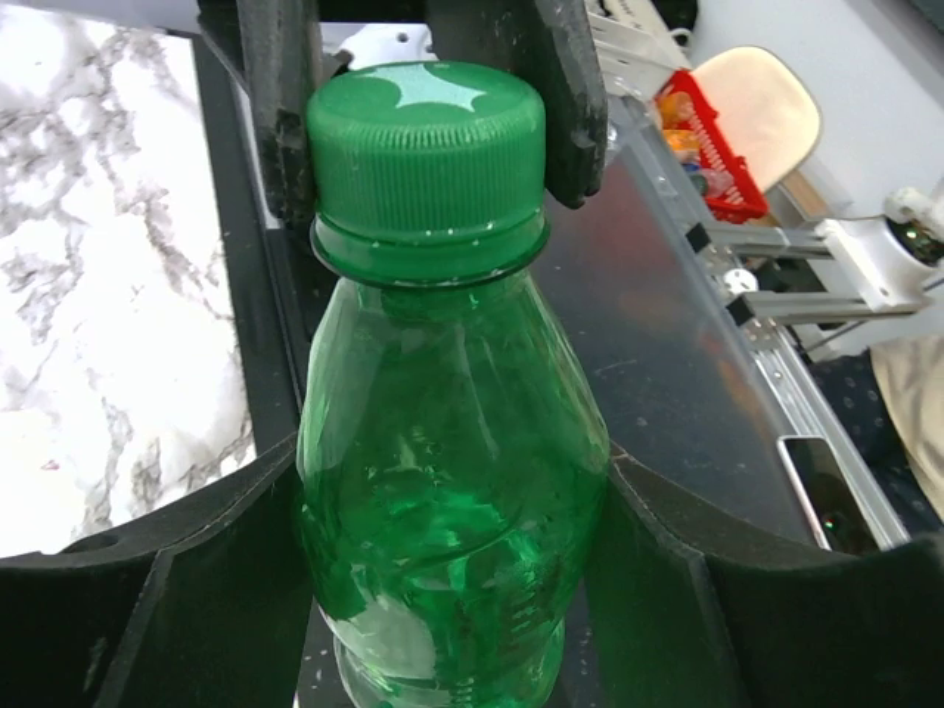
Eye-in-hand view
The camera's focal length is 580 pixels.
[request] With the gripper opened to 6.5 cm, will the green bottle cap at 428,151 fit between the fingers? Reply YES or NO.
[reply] YES
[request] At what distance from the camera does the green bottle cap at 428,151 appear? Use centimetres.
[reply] 6.2 cm
